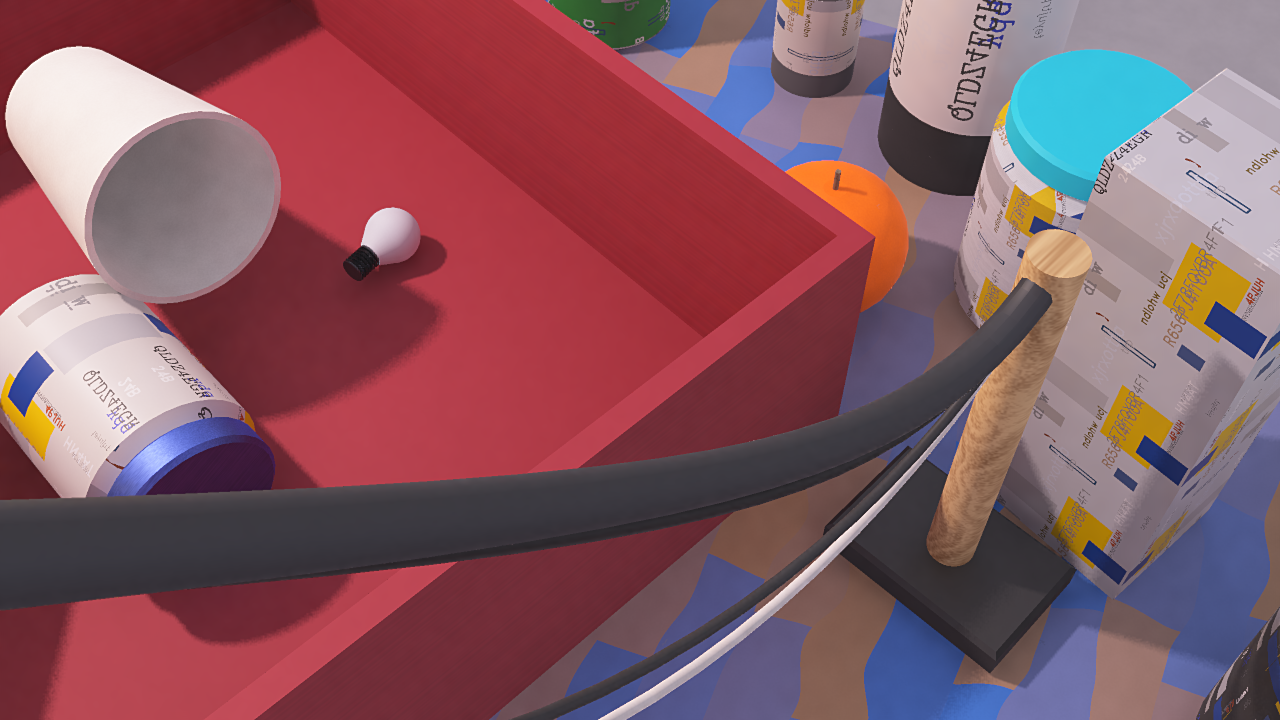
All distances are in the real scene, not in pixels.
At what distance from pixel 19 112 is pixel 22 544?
1.602 feet

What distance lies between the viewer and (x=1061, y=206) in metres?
0.54

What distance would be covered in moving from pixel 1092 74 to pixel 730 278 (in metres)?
0.17

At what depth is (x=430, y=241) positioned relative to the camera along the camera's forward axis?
0.65 m

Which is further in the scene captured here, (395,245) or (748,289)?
(395,245)

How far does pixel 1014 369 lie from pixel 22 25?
0.49 metres

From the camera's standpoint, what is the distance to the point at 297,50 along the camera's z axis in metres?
0.73

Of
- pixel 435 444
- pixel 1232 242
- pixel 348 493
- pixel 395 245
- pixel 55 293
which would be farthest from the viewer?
pixel 395 245

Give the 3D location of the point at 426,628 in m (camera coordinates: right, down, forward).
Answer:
(-0.066, 0.083, 0.427)

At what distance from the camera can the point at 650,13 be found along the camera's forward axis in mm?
721

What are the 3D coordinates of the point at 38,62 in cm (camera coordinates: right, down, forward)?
(-25.3, -12.5, 58.1)

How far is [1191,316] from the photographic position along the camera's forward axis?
1.401 feet

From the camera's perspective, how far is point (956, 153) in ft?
2.13

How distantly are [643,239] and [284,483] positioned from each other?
0.606 ft

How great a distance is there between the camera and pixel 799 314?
1.601 feet

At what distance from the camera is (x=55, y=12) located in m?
0.66

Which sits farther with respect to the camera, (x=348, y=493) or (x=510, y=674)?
(x=510, y=674)
